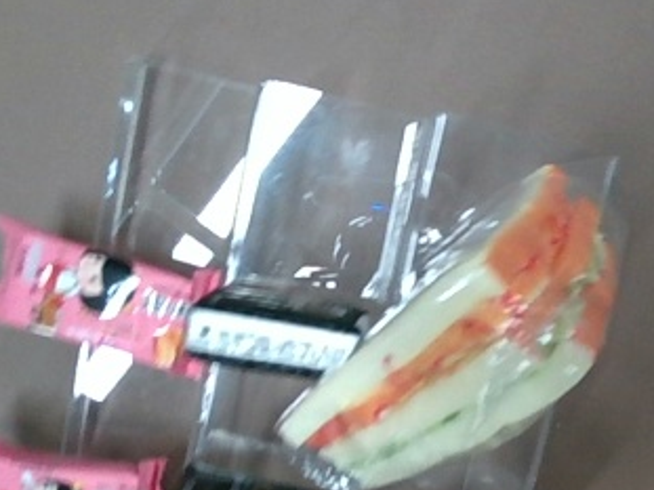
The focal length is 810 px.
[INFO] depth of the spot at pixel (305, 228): 48 cm
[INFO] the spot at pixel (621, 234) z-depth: 46 cm
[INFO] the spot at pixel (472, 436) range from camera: 26 cm
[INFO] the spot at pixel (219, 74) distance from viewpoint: 48 cm
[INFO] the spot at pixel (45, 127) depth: 50 cm
